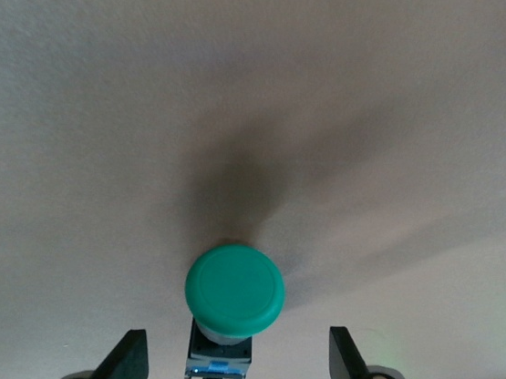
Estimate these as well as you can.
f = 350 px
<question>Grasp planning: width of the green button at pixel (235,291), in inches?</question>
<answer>It measures about 1.5in.</answer>
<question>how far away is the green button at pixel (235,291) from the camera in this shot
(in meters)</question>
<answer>The green button at pixel (235,291) sits about 0.130m away.</answer>
